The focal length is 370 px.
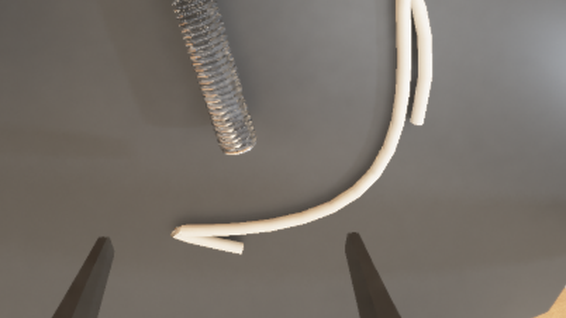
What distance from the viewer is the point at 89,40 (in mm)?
131

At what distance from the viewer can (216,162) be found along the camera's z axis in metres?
0.170

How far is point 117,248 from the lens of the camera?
0.196 meters

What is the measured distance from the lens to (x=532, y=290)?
28.1 centimetres

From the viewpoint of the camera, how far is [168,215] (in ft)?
0.607

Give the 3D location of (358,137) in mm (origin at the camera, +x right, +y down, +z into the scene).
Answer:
(36, -10, 170)

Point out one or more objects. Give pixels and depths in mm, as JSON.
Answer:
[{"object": "bolt", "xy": [204, 35], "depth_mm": 118}]

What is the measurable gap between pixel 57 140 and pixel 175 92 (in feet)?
0.220

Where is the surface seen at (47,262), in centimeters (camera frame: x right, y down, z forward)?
(-15.5, 7.0, 20.0)

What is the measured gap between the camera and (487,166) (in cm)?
18.9

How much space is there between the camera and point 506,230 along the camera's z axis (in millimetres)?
223

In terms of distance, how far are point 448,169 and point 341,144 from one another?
0.066 meters

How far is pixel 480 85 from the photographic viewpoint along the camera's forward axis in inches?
6.33
